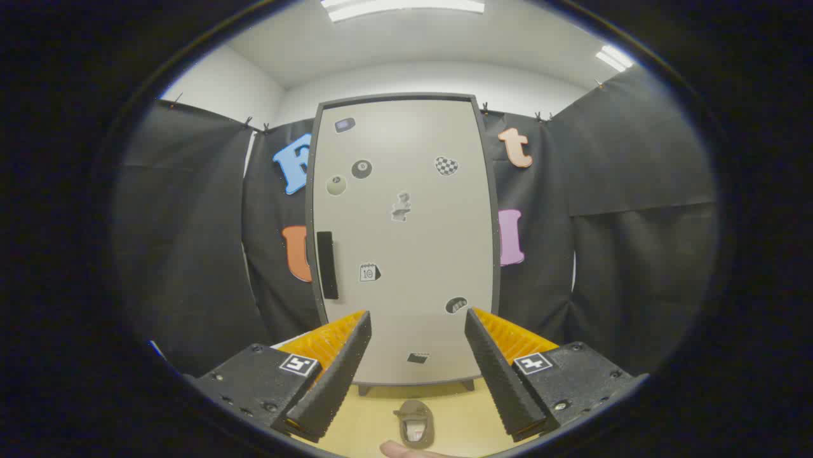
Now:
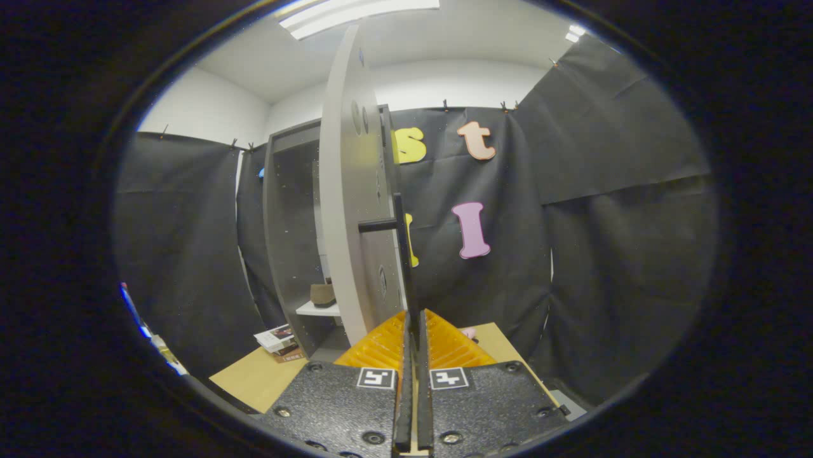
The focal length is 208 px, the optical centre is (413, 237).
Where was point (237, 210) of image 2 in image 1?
[243, 197]
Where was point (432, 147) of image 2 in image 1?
hidden
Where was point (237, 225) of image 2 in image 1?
[245, 216]
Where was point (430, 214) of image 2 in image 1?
hidden
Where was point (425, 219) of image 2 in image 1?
hidden
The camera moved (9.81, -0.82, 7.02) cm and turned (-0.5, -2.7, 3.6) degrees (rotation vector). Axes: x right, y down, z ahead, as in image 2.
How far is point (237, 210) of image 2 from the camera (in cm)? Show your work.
In image 1: (243, 197)
Lens distortion: too large to triangulate
Depth by eye ≈ 94.8 cm
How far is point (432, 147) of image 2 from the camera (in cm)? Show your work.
In image 1: hidden, so can't triangulate
Depth by eye ≈ 102.4 cm
